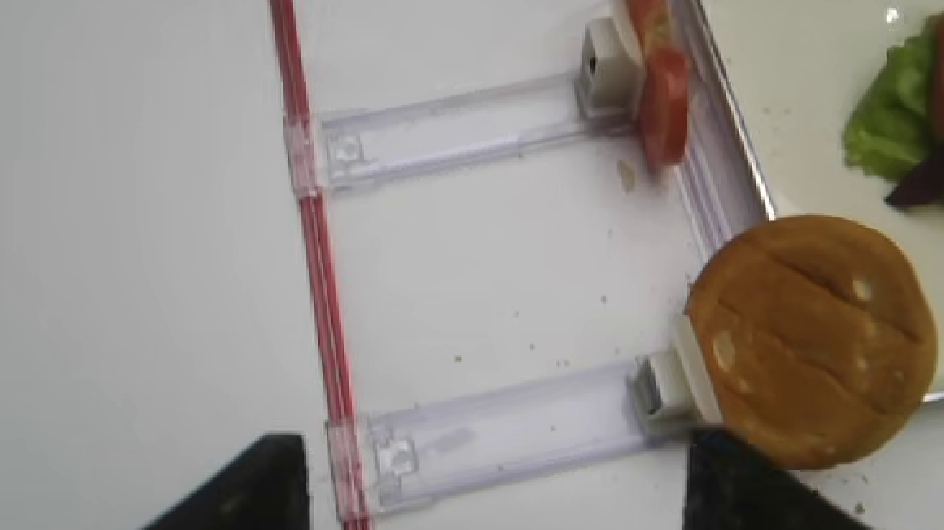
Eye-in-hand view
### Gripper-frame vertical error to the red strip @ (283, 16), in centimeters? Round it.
up 6 cm

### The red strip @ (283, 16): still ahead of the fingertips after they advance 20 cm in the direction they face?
yes

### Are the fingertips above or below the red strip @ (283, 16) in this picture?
below

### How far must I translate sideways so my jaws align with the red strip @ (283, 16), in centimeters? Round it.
left 10 cm

